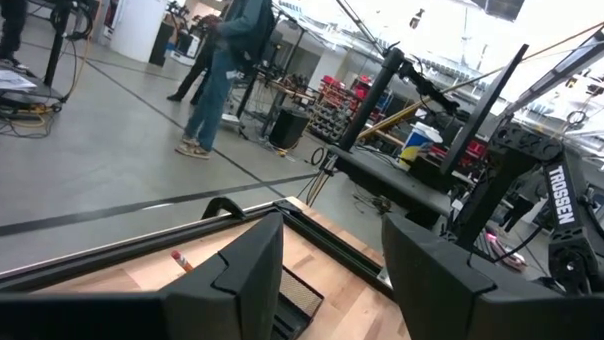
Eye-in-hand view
the depth at pixel 559,204? I need it in mm.
Approx. 466 millimeters
the depth at pixel 142,178? I need it in mm.
Approx. 2103 millimeters
the depth at pixel 200,117? I need it in mm.
Approx. 2652 millimeters
